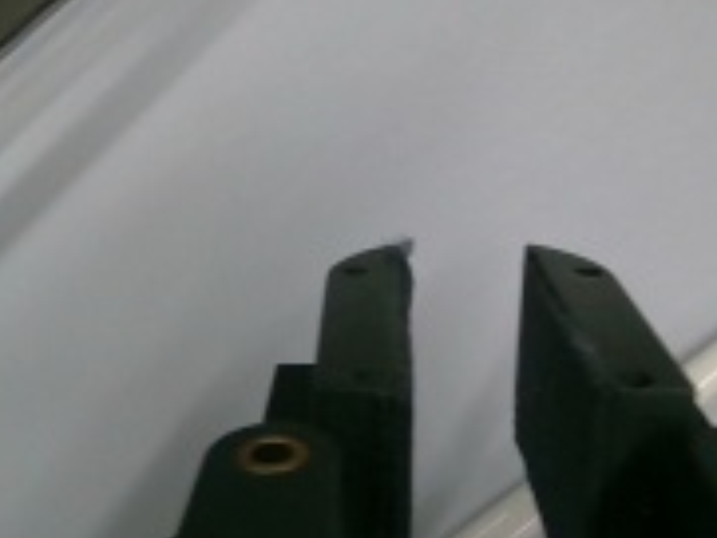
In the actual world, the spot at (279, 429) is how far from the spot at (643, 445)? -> About 0.032 metres.
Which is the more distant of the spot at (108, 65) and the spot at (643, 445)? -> The spot at (108, 65).
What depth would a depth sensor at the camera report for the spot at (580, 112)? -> About 0.162 metres.
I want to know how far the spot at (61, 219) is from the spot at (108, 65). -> About 0.034 metres.
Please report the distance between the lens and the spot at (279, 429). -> About 0.073 metres.
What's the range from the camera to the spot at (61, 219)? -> About 0.153 metres.
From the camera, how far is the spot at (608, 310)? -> About 0.087 metres.
